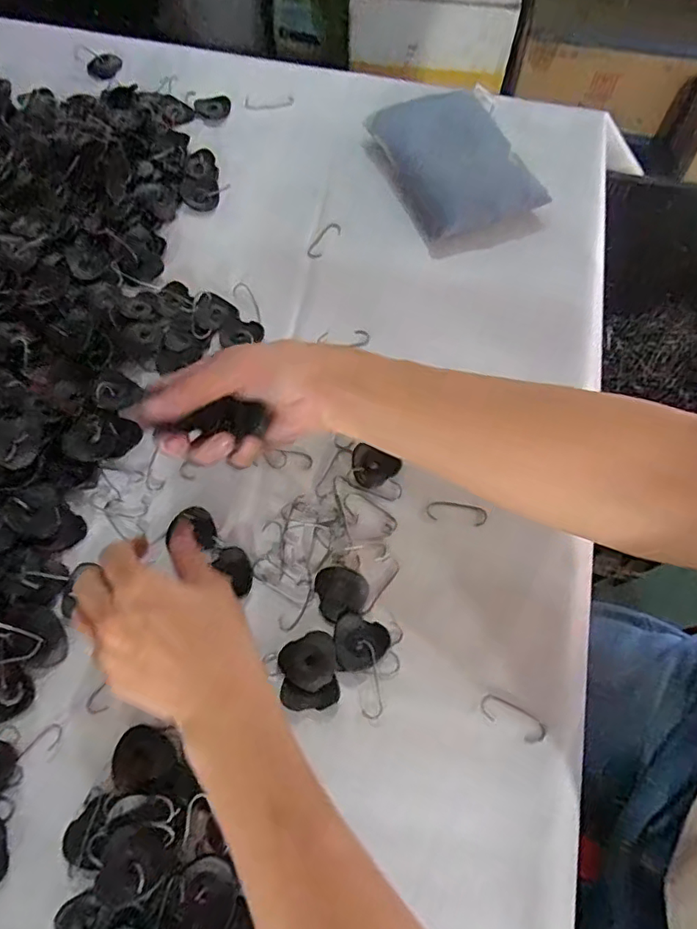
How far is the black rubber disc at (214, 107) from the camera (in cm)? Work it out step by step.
Opposite edges: (193, 108), (231, 108)
Actual span ~ 3.9 cm
Span in the image = 231 - 193 = 38 px
Focal length ~ 570 px
Distance = focal length * actual span / span in the image = 570 * 3.9 / 38 = 58.5 cm
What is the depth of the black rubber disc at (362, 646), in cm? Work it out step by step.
Opposite edges: (356, 614), (356, 672)
Actual span ~ 3.7 cm
Span in the image = 672 - 614 = 58 px
Distance = focal length * actual span / span in the image = 570 * 3.7 / 58 = 36.4 cm
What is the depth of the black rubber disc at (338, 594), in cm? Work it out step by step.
Opposite edges: (335, 565), (335, 624)
Actual span ~ 4.0 cm
Span in the image = 624 - 565 = 59 px
Distance = focal length * actual span / span in the image = 570 * 4.0 / 59 = 38.6 cm
